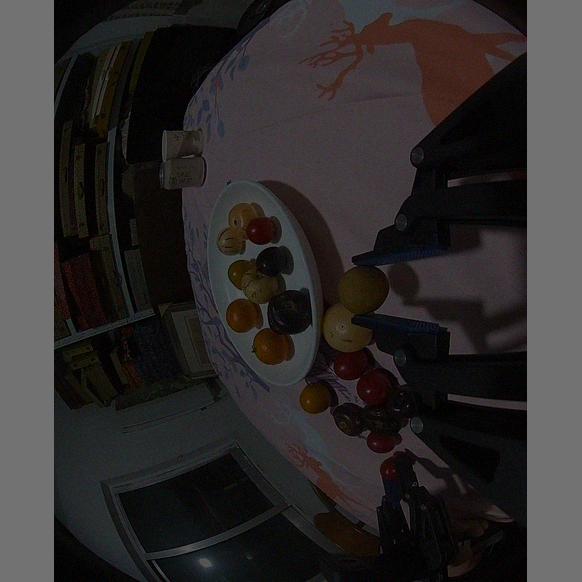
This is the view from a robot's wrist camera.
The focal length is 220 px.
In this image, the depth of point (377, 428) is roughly 0.172 m.
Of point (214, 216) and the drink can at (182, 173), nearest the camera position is point (214, 216).
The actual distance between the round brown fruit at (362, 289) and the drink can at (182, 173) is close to 0.418 m.
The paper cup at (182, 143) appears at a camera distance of 0.328 m.
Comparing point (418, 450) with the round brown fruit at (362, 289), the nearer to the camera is the round brown fruit at (362, 289).
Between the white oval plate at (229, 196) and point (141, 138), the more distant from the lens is point (141, 138).
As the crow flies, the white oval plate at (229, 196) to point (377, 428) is 0.312 m.
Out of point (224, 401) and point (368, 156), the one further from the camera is point (224, 401).
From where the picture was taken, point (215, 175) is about 0.345 m away.
